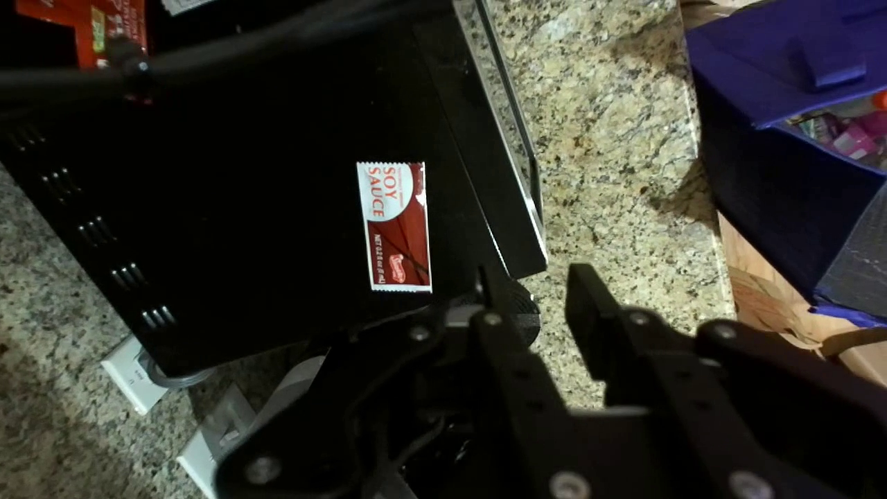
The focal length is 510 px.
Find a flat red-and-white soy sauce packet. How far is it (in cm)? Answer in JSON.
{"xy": [399, 246], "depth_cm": 34.7}
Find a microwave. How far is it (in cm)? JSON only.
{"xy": [276, 159], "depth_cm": 33.1}
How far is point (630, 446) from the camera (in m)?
0.088
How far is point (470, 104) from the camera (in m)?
0.301
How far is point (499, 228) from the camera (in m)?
0.334
